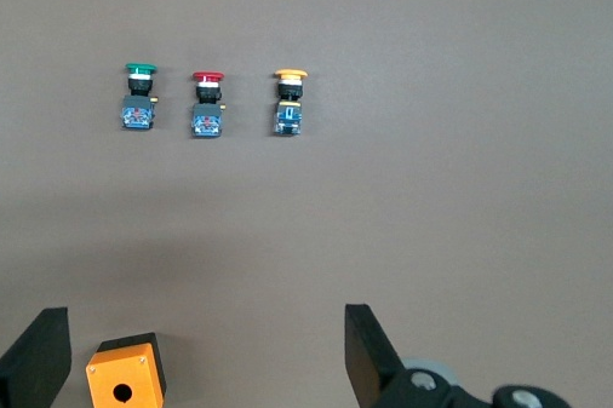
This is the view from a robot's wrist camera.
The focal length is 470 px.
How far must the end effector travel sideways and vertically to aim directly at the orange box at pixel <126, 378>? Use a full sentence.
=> The alignment correction needed for the orange box in the gripper's own frame is 115 mm left and 255 mm down.
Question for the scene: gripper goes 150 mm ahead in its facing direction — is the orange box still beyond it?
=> yes
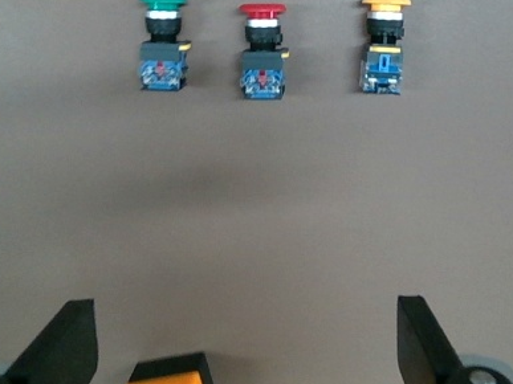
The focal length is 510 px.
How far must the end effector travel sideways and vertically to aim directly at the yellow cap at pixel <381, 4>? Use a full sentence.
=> The alignment correction needed for the yellow cap at pixel <381, 4> in the gripper's own frame is 94 mm right and 122 mm up.
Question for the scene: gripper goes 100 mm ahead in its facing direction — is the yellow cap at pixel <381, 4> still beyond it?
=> yes
